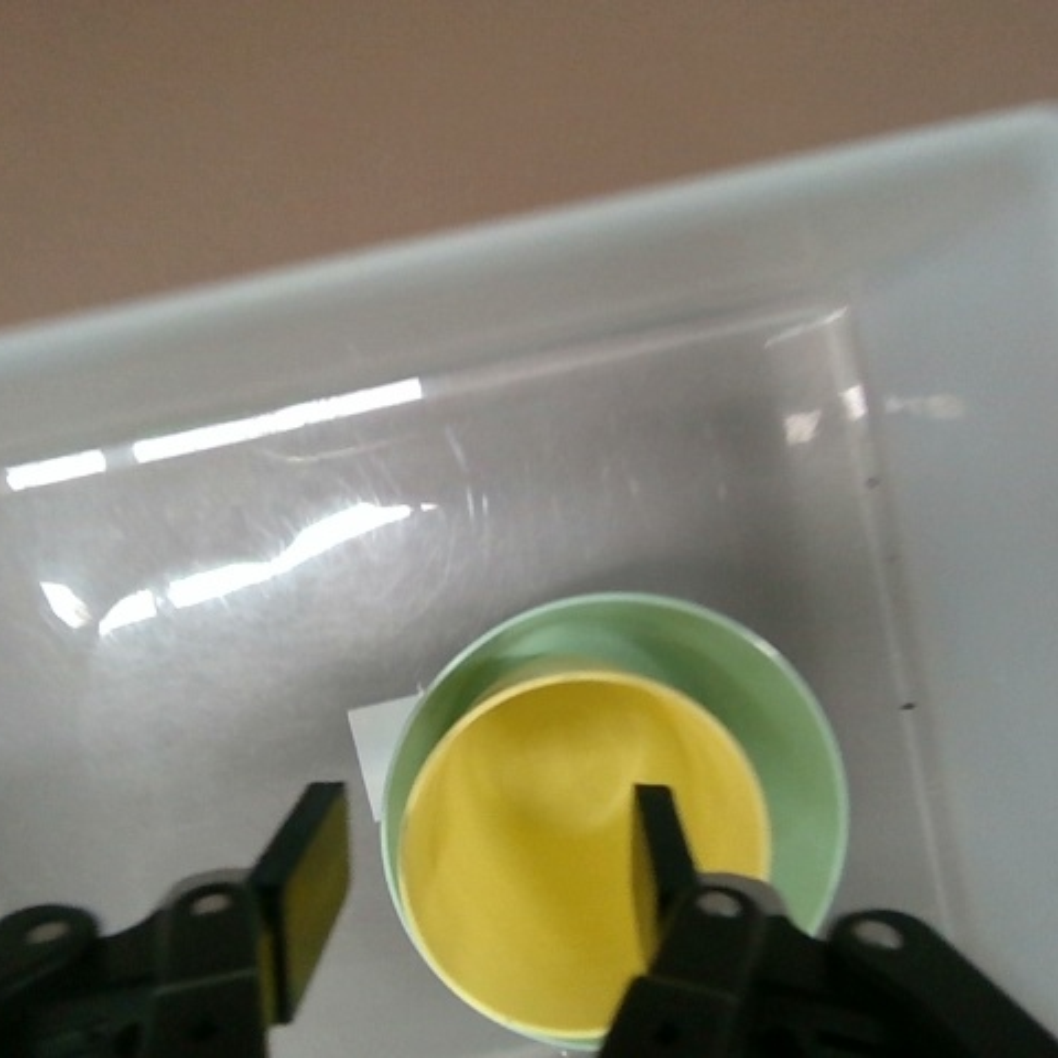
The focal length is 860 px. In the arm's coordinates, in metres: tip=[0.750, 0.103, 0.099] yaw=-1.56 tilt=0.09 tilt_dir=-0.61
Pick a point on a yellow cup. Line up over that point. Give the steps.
Yellow cup: pixel (516, 827)
Where the gripper would land: (490, 749)
Error right in the image ≈ 0.007 m
Error up in the image ≈ -0.021 m
Image right, in the arm's axes = (cos(yaw), sin(yaw)) = (cos(-1.56), sin(-1.56)) = (0.011, -1.000)
Image up, in the arm's axes = (-sin(yaw), cos(yaw)) = (1.000, 0.011)
Move = error right × image right + error up × image up = 0.007 × (0.011, -1.000) + (-0.021) × (1.000, 0.011) = (-0.021, -0.007) m
Goal = tip + move = (0.750, 0.103) + (-0.021, -0.007) = (0.729, 0.096) m
Length of the move = √((-0.021)² + (-0.007)²) = 0.022 m
Lined up before the move (within 0.02 m)? 0.022 ≥ 0.02, so no
